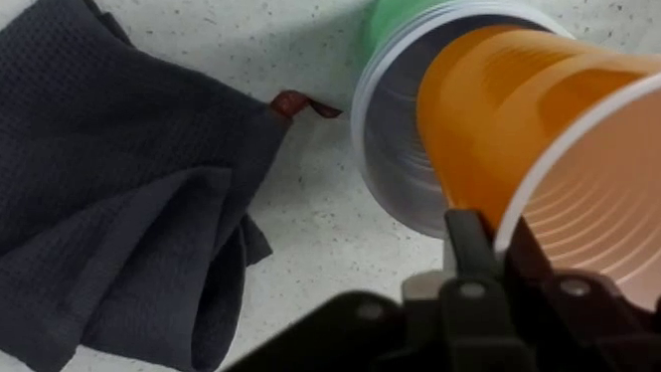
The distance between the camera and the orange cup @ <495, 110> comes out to 18.3 cm.
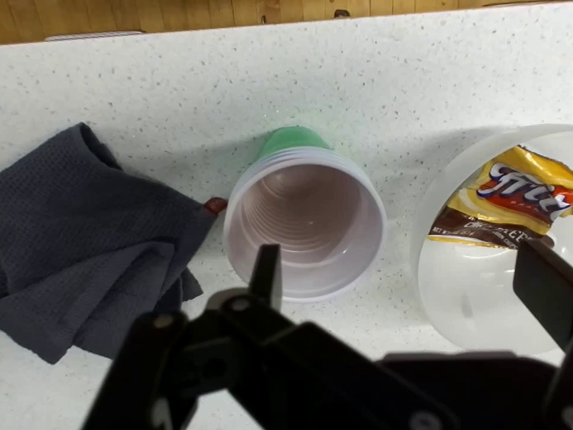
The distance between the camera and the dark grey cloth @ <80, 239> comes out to 36.9 cm.
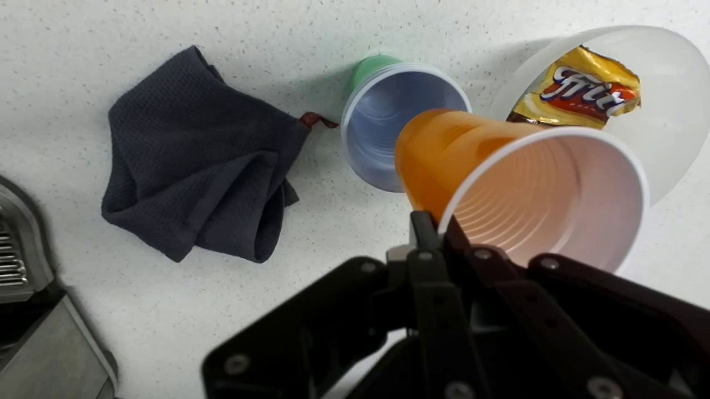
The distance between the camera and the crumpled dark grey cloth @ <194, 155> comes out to 38.1 cm.
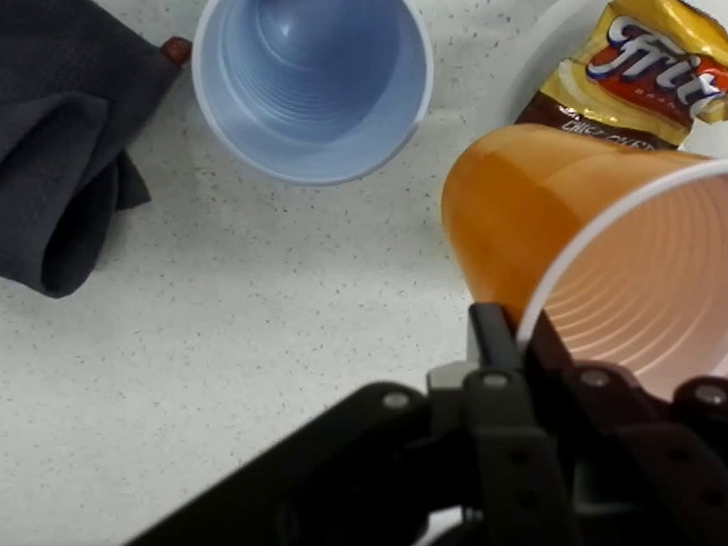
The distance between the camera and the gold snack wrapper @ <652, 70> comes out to 34.7 cm.
